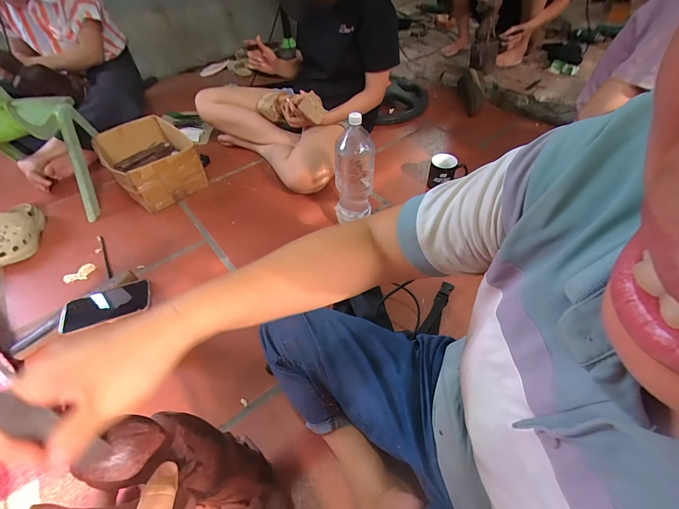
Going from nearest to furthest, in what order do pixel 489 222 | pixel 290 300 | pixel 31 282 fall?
pixel 489 222, pixel 290 300, pixel 31 282

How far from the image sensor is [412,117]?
1.374 metres

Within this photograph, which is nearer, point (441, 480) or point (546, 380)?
point (546, 380)

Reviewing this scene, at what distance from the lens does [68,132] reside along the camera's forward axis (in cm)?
97.3

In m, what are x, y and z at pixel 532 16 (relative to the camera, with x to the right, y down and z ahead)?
(0.802, -0.985, 1.317)

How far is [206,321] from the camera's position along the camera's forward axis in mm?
244

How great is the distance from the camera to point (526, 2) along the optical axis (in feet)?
4.549

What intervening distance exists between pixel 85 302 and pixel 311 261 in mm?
540

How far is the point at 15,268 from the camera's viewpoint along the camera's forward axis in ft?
2.966

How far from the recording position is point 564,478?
19.6 cm

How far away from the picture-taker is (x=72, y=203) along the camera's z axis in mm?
1071

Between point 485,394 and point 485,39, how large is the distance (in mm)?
1577

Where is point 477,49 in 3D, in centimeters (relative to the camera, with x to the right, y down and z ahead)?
(61.1, -90.7, 140.4)

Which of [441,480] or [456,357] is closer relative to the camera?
[441,480]

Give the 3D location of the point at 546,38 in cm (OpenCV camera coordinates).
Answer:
(113.0, -117.8, 173.5)

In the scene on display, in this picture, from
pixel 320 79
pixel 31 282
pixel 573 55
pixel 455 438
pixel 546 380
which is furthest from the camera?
pixel 573 55

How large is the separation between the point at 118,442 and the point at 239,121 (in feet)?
3.734

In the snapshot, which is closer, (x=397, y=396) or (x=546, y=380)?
(x=546, y=380)

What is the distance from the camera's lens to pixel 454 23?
74.96 inches

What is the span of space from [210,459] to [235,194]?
2.899 ft

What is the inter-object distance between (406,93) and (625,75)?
899 millimetres

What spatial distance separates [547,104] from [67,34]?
1.823 meters

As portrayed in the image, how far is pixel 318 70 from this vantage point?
3.583 feet
